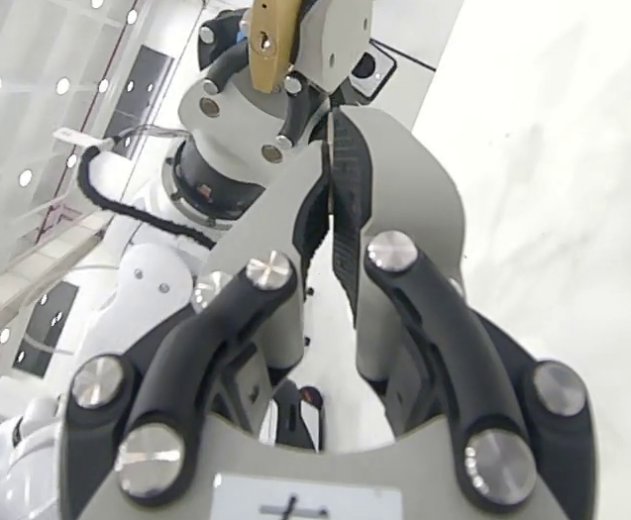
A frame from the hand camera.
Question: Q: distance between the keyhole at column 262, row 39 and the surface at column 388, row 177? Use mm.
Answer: Approximately 95 mm

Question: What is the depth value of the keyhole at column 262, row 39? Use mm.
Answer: Approximately 160 mm

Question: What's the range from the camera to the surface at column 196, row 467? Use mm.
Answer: Approximately 69 mm

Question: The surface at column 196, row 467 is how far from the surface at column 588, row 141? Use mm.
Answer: Approximately 273 mm

